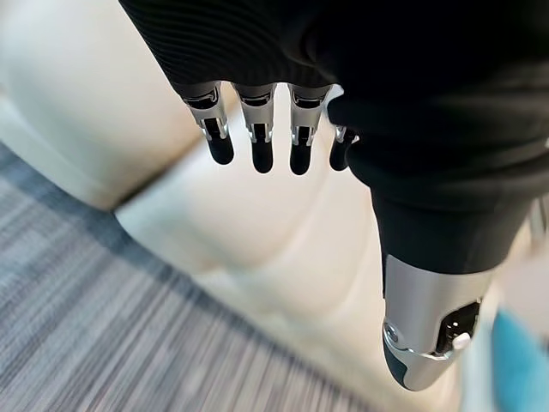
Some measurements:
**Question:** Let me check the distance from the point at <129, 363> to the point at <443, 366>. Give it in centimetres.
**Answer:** 63 centimetres.

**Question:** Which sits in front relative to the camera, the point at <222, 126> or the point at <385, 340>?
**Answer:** The point at <385, 340>.

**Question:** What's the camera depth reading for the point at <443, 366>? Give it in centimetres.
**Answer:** 8 centimetres.

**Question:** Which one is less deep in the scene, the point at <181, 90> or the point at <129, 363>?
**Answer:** The point at <181, 90>.

